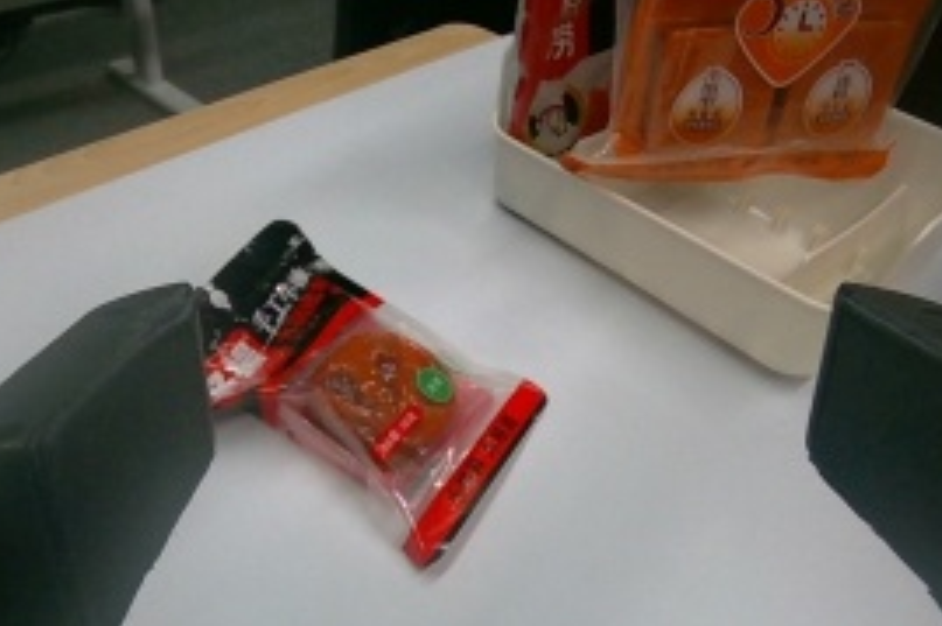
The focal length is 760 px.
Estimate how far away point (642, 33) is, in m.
0.347
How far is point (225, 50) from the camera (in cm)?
208.0
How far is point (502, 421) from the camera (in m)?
0.329
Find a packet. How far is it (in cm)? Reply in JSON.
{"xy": [320, 361], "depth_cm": 31.6}
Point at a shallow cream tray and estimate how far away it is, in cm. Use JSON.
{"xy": [660, 239], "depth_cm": 37.3}
